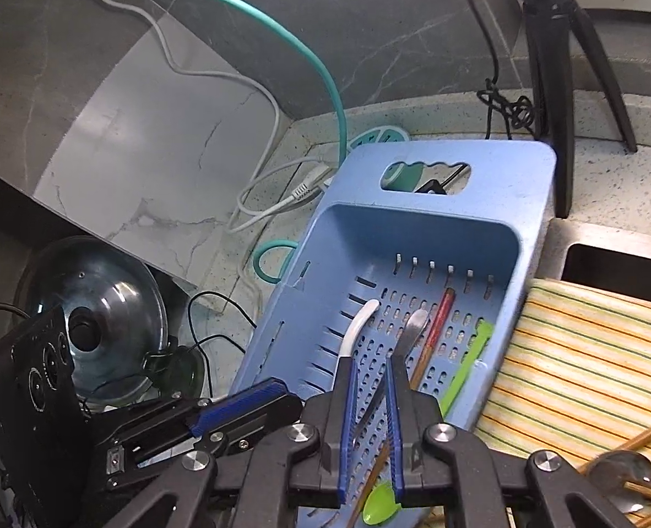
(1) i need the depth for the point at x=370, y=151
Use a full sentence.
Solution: In camera coordinates, the point at x=370, y=151 has a depth of 27.6 cm.
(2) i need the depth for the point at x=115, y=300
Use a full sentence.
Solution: In camera coordinates, the point at x=115, y=300 has a depth of 50.1 cm.
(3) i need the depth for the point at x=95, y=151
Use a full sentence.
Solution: In camera coordinates, the point at x=95, y=151 has a depth of 33.4 cm.
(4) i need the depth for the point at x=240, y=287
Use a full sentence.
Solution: In camera coordinates, the point at x=240, y=287 has a depth of 47.0 cm.
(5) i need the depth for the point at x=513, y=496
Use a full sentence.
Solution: In camera coordinates, the point at x=513, y=496 has a depth of 5.6 cm.
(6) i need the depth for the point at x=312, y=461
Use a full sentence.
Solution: In camera coordinates, the point at x=312, y=461 has a depth of 7.1 cm.
